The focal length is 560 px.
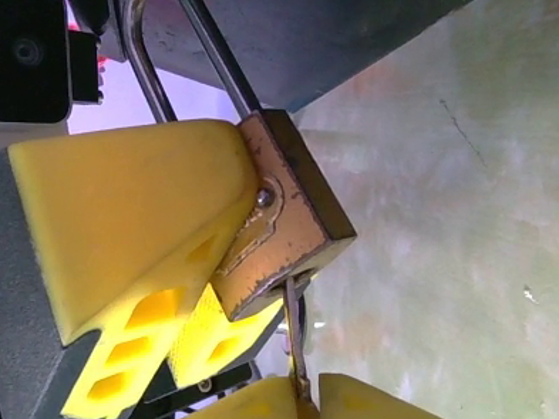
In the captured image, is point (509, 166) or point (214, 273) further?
point (509, 166)

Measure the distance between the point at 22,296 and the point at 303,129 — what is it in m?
0.306

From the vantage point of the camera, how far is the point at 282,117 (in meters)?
0.093

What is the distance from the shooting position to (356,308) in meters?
0.277

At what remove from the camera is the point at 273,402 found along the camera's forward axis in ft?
0.268

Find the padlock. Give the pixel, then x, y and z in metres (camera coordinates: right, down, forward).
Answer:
[290, 212], at (0.002, 0.000, 0.086)

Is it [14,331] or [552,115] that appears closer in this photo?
[14,331]

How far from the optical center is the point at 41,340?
9.0 cm

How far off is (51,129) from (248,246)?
0.099m

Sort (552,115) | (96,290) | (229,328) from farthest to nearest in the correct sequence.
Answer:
1. (552,115)
2. (229,328)
3. (96,290)

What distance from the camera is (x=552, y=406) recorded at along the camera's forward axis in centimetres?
14.0

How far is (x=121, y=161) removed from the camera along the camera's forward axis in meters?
0.089

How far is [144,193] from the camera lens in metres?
0.087

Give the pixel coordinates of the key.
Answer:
(300, 338)

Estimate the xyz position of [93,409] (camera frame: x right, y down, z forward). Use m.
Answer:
(-0.035, 0.038, 0.107)

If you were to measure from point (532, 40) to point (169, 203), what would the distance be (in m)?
0.117

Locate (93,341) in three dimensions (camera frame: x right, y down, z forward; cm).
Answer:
(-2.9, 2.1, 8.9)

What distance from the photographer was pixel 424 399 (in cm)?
20.6

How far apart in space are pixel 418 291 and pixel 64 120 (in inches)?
5.49
